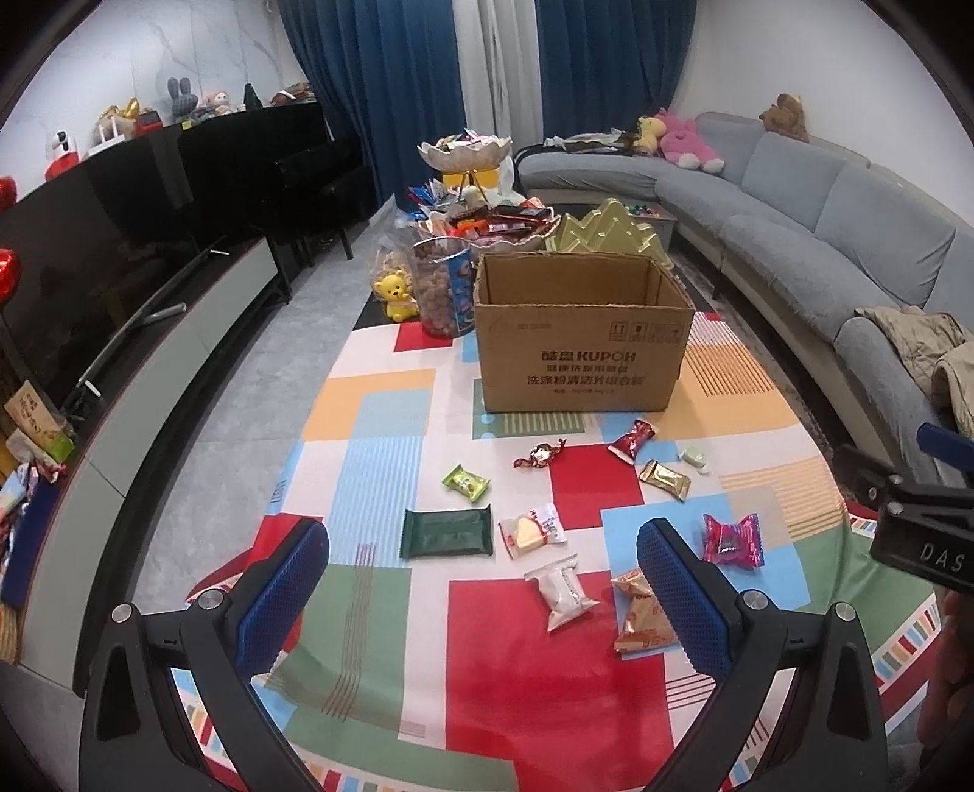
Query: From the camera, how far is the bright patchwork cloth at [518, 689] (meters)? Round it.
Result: 0.25 m
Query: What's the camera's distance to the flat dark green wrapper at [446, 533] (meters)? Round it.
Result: 0.35 m
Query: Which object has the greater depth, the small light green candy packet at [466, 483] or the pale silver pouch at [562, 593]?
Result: The small light green candy packet
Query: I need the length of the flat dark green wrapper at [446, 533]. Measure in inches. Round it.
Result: 4 in
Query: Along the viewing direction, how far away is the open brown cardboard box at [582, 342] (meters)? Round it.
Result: 0.37 m
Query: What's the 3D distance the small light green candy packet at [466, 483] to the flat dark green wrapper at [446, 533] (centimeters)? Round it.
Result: 6 cm
